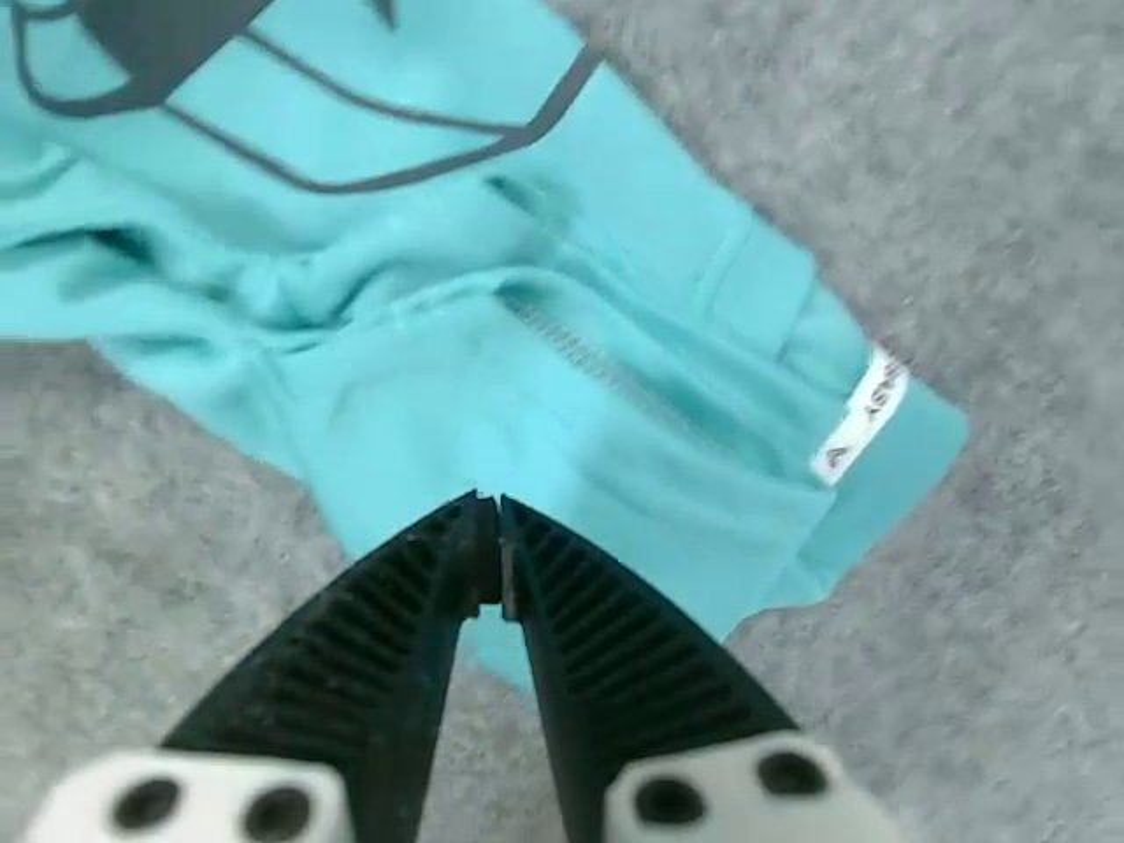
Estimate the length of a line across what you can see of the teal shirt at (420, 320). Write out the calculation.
Actual size: about 11.4 cm
Opposite edges: (313, 494), (590, 46)
Size in pixels = sqrt((590 - 313)^2 + (494 - 46)^2) = 527 px
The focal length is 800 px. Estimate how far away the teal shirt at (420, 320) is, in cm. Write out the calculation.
Depth = focal length * actual size / size in pixels = 800 * 11.4 / 527 = 17.3 cm
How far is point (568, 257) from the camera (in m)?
0.176
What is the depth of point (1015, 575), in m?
0.229
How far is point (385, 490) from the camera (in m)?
0.181
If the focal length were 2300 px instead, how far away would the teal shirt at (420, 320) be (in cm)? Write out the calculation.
Depth = focal length * actual size / size in pixels = 2300 * 11.4 / 527 = 49.8 cm
